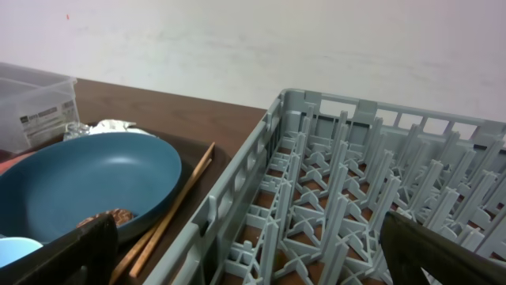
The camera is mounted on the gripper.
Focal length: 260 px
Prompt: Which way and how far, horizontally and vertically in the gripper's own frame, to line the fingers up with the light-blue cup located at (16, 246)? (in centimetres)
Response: It's 17 centimetres to the left and 7 centimetres down.

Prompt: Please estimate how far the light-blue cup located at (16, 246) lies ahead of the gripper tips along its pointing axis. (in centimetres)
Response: Looks like 6 centimetres.

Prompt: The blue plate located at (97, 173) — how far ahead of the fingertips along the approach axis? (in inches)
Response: Around 9 inches forward.

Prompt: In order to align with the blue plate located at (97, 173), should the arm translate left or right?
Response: My answer: left.

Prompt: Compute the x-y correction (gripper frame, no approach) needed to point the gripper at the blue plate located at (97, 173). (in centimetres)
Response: To line the gripper up with the blue plate located at (97, 173) in its own frame, it should move 22 centimetres to the left and 12 centimetres down.

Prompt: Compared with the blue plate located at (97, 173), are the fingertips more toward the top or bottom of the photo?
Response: The fingertips are nearer the bottom of the photo than the blue plate located at (97, 173).

